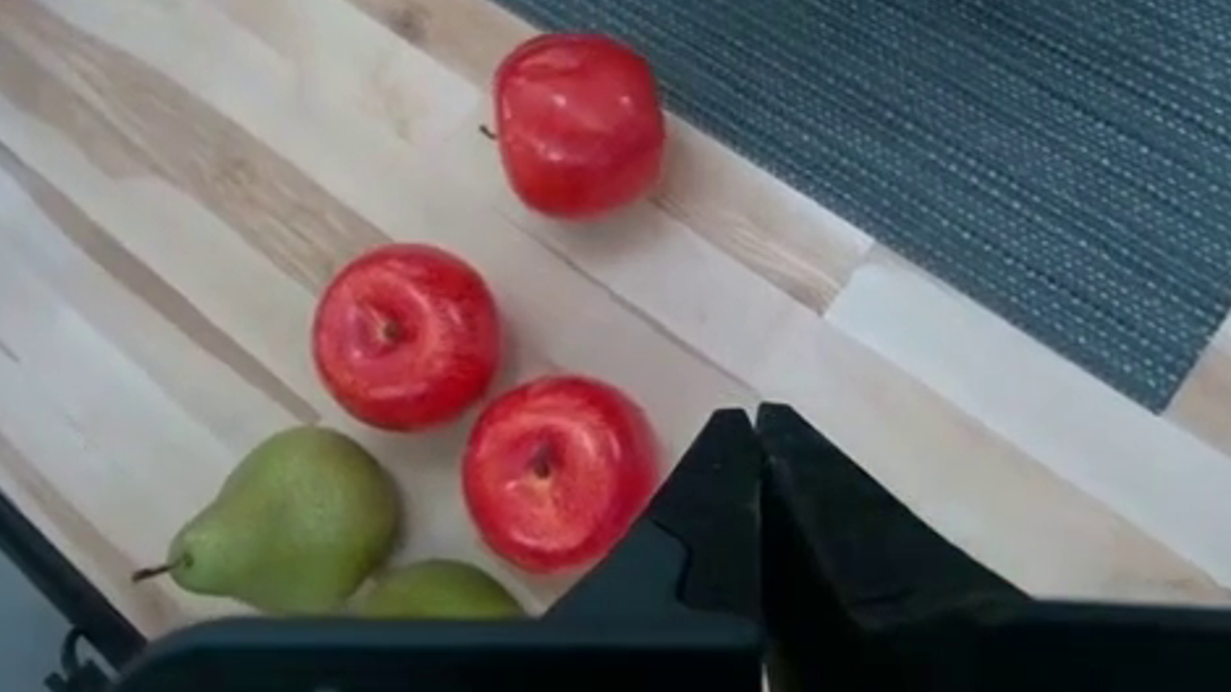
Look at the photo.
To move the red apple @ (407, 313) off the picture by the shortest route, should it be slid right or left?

left

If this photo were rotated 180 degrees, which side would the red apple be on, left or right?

right

